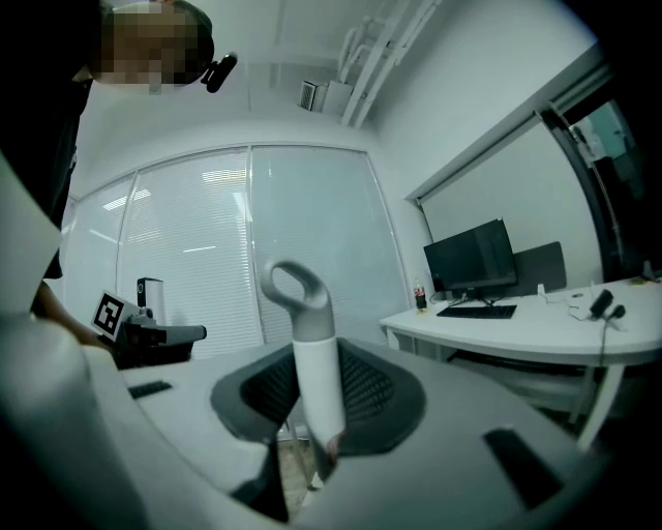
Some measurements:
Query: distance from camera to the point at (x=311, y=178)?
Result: Seen from the camera, the point at (x=311, y=178) lies at a depth of 1184 millimeters.
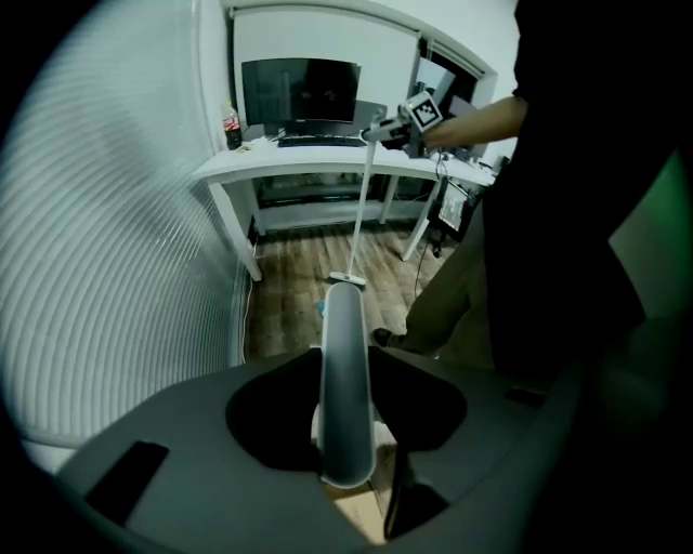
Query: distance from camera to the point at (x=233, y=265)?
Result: Seen from the camera, the point at (x=233, y=265) lies at a depth of 888 millimeters.
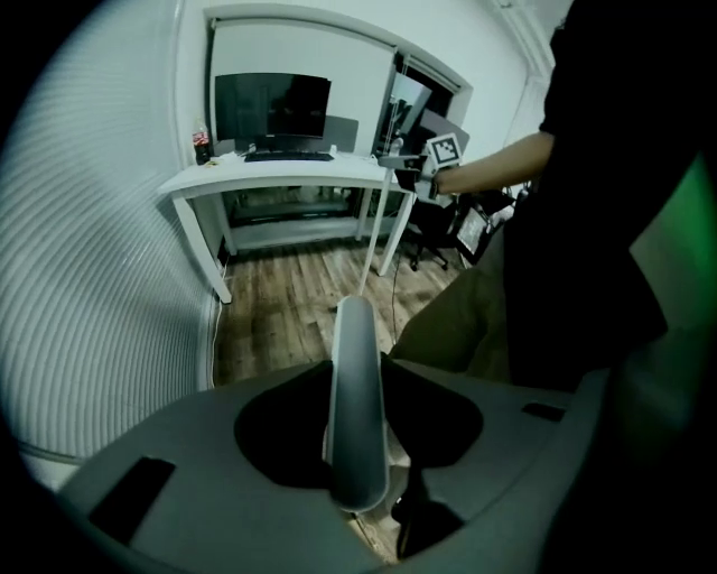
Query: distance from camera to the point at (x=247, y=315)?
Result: Seen from the camera, the point at (x=247, y=315) lies at a depth of 882 millimeters.
